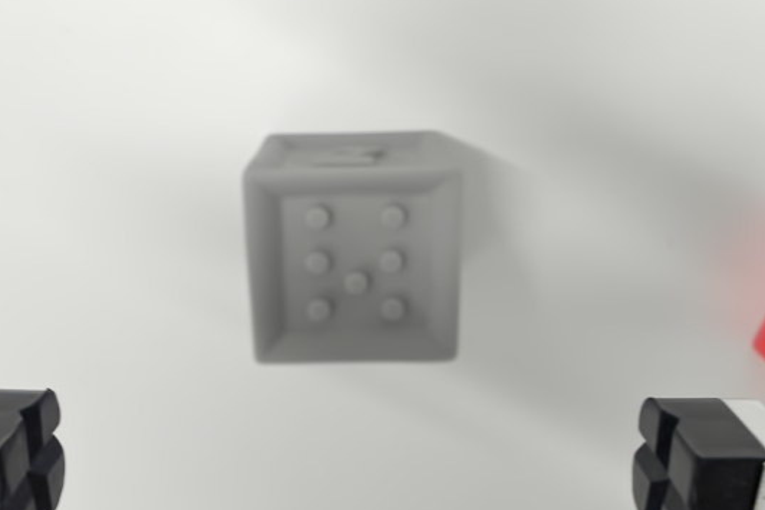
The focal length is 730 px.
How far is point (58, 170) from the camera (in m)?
0.235
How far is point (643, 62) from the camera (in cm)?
22.4
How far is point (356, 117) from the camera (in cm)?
22.9
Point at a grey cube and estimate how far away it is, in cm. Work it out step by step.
Location: (350, 213)
Opposite edges: (248, 248), (459, 245)
Size in the image = √((459 - 248)² + (248 - 245)²) = 211 px
Real size ≈ 5.4 cm
Distance = focal length · real size / size in the image = 730 · 5.4 / 211 = 18.7 cm
